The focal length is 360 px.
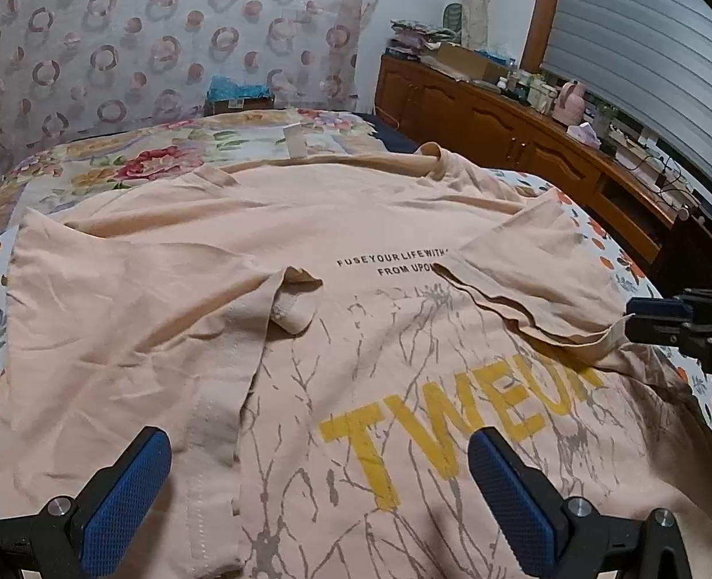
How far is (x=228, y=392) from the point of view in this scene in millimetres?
138

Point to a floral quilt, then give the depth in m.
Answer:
[137,159], 0.839 m

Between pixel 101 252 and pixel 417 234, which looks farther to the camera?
pixel 417 234

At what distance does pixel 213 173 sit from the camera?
0.250m

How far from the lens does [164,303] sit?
156mm

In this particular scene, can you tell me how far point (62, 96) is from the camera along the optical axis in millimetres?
1131

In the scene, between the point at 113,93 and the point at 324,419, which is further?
the point at 113,93

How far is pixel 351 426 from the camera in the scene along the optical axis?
0.141 meters

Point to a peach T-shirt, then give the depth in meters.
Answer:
(373,384), 0.158 meters

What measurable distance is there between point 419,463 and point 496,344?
8.8cm

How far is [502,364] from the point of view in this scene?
18.2 centimetres

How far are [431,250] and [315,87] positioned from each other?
6.439 feet

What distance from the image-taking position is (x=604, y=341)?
0.185 m

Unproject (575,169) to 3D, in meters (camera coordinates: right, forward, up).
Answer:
(0.822, 1.093, 0.469)

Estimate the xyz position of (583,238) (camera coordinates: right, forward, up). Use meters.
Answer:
(0.251, 0.331, 0.063)

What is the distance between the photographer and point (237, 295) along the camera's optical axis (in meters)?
0.168

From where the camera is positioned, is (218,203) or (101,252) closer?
(101,252)

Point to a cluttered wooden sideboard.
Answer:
(528, 119)

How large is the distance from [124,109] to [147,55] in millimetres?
313

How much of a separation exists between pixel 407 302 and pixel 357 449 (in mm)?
91
